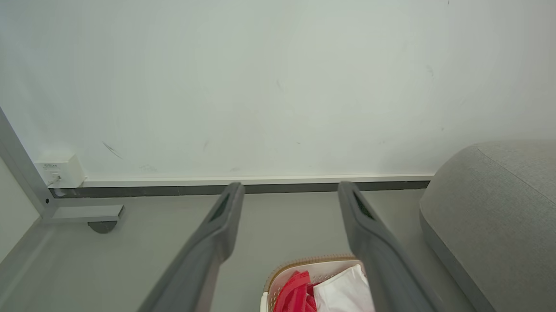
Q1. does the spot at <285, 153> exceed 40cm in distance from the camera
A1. yes

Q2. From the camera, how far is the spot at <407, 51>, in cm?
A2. approx. 62cm

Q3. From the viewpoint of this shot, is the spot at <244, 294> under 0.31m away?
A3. no

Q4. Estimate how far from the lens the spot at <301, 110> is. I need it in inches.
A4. approx. 27in

